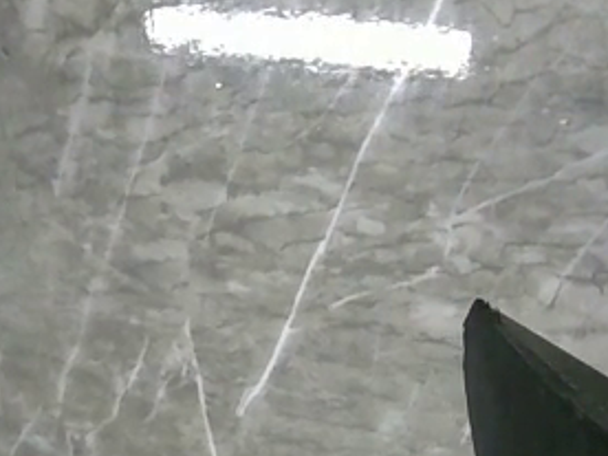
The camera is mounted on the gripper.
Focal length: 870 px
1. At what distance from the camera does the spot at x=219, y=393 appear, in centimeters?
36.4 centimeters
2. The spot at x=452, y=441 — depth, in centimeters?
33.0 centimeters
3. the spot at x=153, y=311 or the spot at x=437, y=320 nearer to camera
the spot at x=437, y=320
4. Along the viewing direction, how far away is the spot at x=188, y=344, in centimeters?
35.7 centimeters
